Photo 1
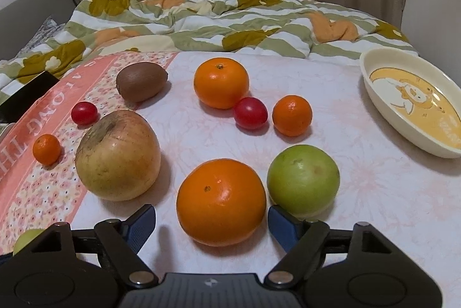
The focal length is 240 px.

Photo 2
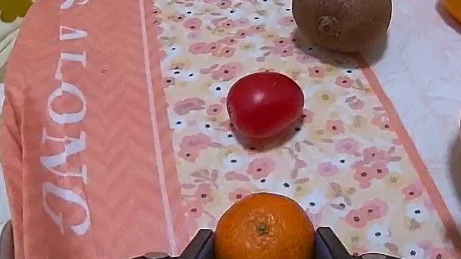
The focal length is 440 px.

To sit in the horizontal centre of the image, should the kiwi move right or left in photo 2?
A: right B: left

B: left

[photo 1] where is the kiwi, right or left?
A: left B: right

A: left

